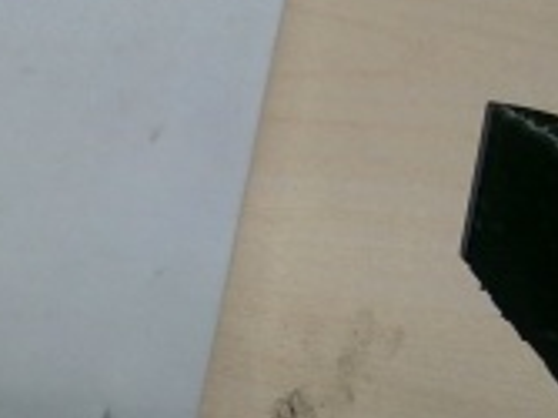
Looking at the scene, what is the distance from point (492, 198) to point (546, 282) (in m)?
0.01

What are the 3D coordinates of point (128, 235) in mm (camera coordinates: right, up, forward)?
(-35, -6, 167)

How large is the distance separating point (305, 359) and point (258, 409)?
1.7 cm

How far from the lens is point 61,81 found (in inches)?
7.86

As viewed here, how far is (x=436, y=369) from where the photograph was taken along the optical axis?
0.17 m

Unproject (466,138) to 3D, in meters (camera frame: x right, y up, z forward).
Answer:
(0.054, 0.021, 0.226)

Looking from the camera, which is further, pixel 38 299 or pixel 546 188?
pixel 38 299

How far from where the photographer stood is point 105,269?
0.16m

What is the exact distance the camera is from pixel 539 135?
100 mm

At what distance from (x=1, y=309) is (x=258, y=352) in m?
0.06

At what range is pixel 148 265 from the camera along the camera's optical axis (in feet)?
0.54

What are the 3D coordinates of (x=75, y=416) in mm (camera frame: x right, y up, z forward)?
(-40, -40, 138)

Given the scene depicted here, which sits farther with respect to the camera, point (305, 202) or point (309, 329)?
point (305, 202)

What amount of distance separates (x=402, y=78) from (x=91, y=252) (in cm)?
12.5

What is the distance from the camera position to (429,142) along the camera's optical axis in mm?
224

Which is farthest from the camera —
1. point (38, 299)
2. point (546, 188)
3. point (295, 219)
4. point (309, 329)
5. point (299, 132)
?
point (299, 132)

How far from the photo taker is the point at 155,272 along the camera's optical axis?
0.16 m

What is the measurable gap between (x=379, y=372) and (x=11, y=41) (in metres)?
0.14

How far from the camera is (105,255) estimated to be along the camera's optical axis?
163mm

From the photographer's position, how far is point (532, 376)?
0.17 metres

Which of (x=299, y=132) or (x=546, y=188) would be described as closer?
(x=546, y=188)

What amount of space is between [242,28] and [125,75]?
0.04m

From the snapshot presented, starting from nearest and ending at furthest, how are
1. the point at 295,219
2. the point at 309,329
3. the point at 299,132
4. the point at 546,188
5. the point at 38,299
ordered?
the point at 546,188 < the point at 38,299 < the point at 309,329 < the point at 295,219 < the point at 299,132
